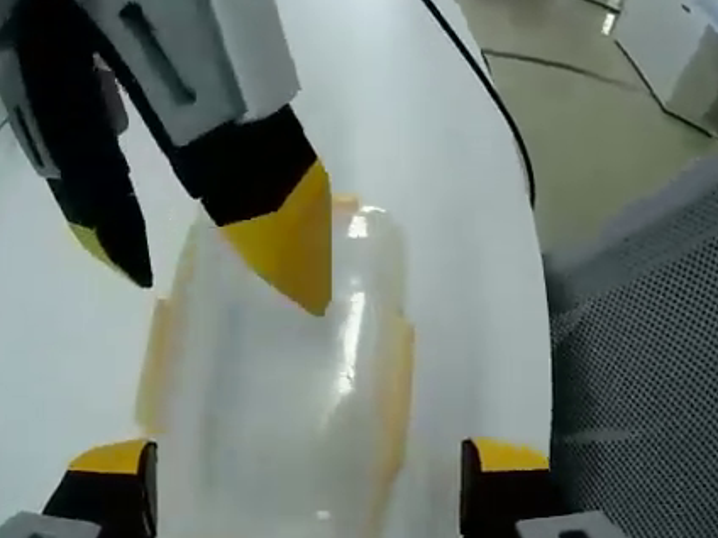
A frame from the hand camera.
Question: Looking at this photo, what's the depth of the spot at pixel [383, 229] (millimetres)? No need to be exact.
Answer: 249

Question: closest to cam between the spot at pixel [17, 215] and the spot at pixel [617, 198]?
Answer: spot at pixel [17, 215]

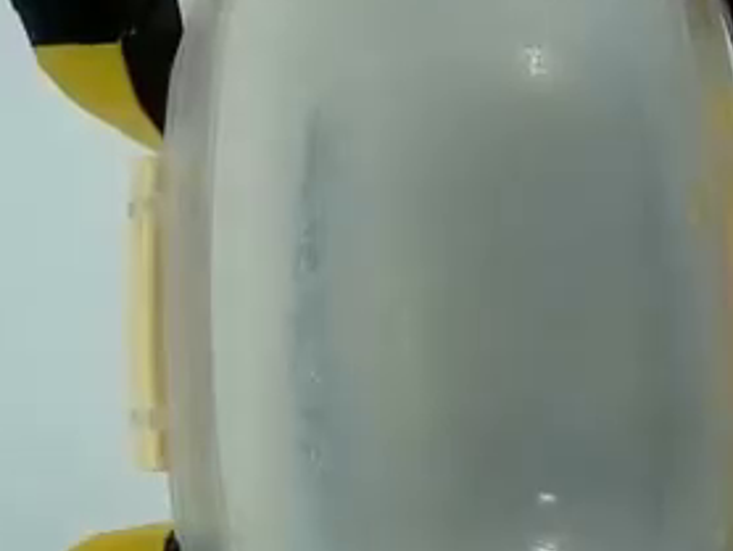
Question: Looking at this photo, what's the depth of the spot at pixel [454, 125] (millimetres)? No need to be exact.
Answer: 125

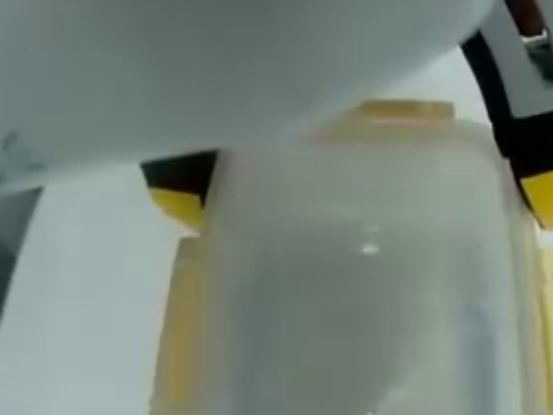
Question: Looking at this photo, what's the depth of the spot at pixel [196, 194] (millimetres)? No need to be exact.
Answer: 134

